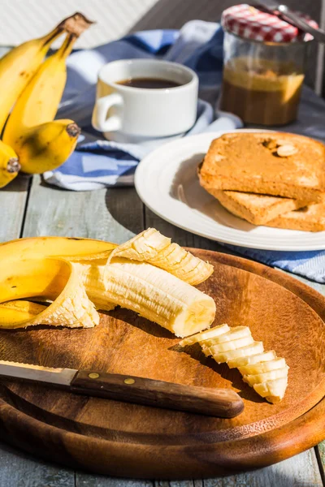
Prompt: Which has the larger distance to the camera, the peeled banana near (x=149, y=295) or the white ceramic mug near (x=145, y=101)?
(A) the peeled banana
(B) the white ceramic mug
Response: B

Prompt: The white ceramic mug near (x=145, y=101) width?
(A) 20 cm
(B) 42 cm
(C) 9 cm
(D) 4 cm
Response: C

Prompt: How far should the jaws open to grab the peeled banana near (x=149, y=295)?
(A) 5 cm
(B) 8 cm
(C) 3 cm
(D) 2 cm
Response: C

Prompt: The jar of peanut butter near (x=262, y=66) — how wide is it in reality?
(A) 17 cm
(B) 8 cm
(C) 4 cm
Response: B

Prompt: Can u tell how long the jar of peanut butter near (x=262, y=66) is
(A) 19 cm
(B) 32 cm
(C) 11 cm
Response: C

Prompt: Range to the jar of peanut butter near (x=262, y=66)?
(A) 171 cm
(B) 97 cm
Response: B

